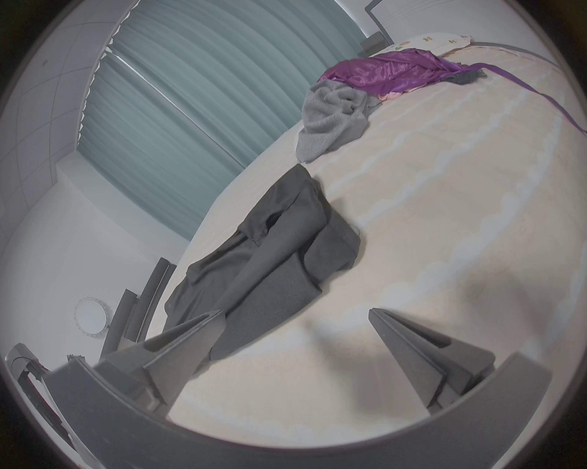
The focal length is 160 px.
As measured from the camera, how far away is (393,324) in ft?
0.214

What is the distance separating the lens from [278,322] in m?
0.128

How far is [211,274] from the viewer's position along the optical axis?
12.15 inches

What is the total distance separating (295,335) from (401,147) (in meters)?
0.239

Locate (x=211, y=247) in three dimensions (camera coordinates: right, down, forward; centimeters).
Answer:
(-25.1, 3.9, 45.5)

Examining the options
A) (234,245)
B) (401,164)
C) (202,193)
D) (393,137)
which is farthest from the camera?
(202,193)

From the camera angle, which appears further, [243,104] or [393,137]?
[243,104]

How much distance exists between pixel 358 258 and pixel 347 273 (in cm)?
1.6

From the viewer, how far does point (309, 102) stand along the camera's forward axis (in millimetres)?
260

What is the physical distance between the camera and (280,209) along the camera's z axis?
210 mm

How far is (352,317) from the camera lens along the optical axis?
0.100m

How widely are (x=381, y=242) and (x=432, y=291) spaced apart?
0.055 m

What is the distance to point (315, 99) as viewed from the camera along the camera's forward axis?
251 millimetres

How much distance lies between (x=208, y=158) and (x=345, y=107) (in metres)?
1.677

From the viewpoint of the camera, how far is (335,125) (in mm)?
242

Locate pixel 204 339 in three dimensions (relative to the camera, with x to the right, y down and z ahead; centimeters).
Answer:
(-4.6, 5.4, 6.6)

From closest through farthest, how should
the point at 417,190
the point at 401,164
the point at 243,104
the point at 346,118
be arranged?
the point at 417,190 → the point at 401,164 → the point at 346,118 → the point at 243,104

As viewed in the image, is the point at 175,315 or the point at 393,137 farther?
the point at 175,315

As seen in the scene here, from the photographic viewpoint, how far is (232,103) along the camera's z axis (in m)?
1.110

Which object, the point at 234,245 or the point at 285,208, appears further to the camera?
the point at 234,245

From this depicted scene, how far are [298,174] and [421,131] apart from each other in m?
0.183

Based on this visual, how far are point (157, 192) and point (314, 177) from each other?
236.4 cm

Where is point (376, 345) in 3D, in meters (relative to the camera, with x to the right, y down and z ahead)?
(0.052, 0.069, 0.079)
